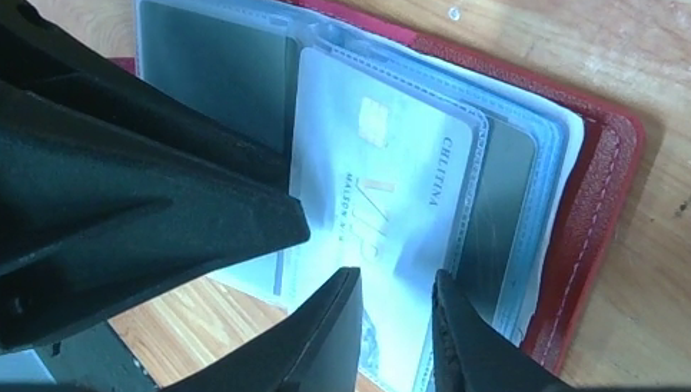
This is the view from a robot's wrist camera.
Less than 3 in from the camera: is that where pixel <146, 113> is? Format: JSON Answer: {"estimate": false}
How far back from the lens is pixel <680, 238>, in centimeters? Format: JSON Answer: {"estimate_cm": 11.3}
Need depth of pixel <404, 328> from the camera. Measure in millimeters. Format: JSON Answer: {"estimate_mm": 164}
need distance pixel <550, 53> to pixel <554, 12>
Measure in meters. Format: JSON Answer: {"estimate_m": 0.008}
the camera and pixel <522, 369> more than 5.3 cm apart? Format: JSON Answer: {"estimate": true}
